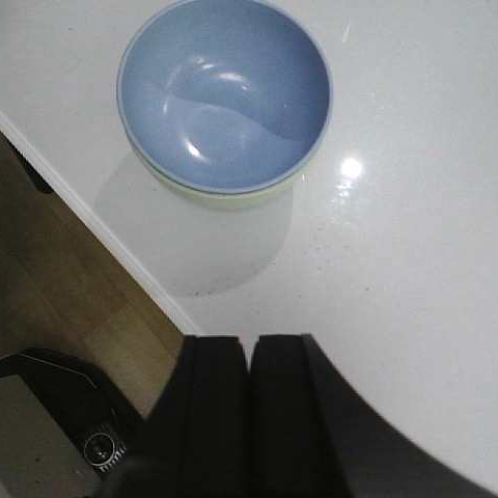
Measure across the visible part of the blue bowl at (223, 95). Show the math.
Physical size ≈ 13.3 cm
Edge pixels: (117, 97), (329, 97)
Size in pixels = 329 - 117 = 212 px
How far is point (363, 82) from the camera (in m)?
0.421
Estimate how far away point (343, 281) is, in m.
0.353
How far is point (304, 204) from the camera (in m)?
0.375
